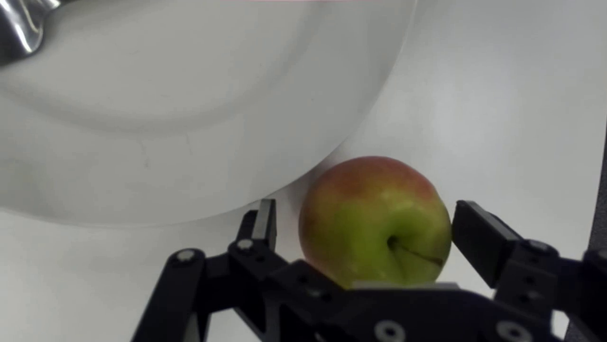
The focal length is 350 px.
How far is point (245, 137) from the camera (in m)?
0.183
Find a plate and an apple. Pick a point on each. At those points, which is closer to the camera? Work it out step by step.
Plate: at (182, 100), depth ≈ 17.6 cm
Apple: at (376, 222), depth ≈ 14.7 cm
Comparison: 14.7 < 17.6
Answer: apple
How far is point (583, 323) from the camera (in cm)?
11.6
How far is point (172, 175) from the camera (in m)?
0.177
